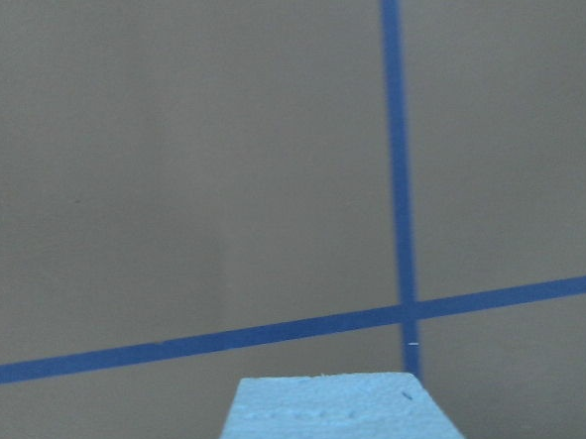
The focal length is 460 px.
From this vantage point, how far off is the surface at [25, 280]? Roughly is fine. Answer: 23 cm.
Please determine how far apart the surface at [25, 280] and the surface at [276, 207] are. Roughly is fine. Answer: 13 cm.
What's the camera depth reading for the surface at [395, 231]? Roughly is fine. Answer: 25 cm.
